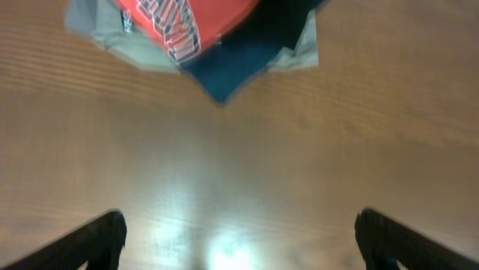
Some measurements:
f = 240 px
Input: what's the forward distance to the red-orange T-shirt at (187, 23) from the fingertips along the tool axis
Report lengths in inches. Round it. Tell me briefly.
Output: About 8 in along the axis.
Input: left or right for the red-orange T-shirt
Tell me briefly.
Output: Hmm, left.
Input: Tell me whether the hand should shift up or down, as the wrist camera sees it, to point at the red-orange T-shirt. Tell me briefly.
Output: Up.
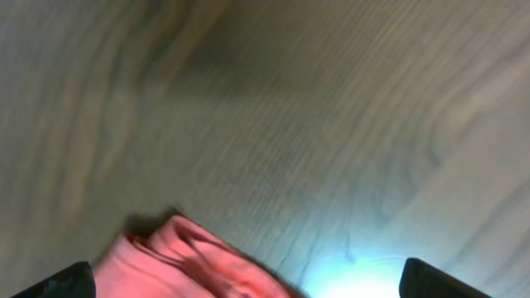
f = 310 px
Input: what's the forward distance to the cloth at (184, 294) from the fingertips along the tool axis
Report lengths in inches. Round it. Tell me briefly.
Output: About 4 in along the axis.
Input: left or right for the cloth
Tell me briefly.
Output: Hmm, left.
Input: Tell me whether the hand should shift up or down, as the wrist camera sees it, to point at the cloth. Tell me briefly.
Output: Down.
